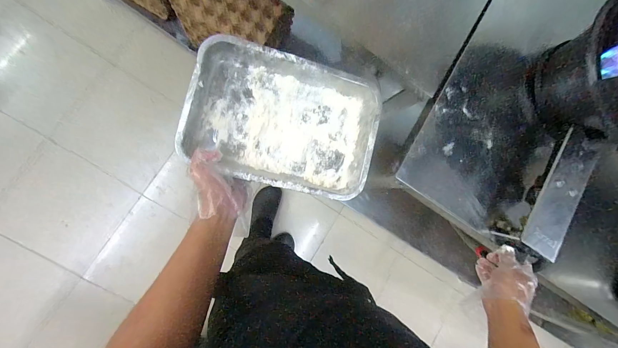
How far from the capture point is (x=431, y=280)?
135.6 centimetres

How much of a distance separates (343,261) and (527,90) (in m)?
1.05

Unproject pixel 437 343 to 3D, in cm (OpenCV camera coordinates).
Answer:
(51.6, 68.2, 112.4)

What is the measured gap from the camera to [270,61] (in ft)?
1.53

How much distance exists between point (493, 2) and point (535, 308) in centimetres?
112.8

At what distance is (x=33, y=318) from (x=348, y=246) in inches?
47.55

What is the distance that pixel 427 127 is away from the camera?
541 millimetres

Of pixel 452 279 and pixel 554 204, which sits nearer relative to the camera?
pixel 554 204

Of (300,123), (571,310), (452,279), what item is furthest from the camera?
(452,279)

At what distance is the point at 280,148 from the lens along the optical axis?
0.50m

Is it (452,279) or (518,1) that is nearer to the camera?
(518,1)

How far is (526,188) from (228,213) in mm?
612

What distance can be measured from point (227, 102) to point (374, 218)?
1.10 metres

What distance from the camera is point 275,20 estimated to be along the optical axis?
2.963 feet

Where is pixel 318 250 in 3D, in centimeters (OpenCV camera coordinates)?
(4.6, 37.0, 135.8)

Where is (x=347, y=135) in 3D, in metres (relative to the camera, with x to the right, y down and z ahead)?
(0.072, -0.071, 0.523)

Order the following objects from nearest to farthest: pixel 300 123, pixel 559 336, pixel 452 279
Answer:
1. pixel 300 123
2. pixel 452 279
3. pixel 559 336

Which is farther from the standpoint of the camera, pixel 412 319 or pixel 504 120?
pixel 412 319

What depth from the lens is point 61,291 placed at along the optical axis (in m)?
0.95

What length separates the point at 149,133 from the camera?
1.52m

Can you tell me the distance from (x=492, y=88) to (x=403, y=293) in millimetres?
1126

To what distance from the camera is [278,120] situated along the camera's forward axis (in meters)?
0.50

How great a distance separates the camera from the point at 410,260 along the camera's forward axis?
1.39m
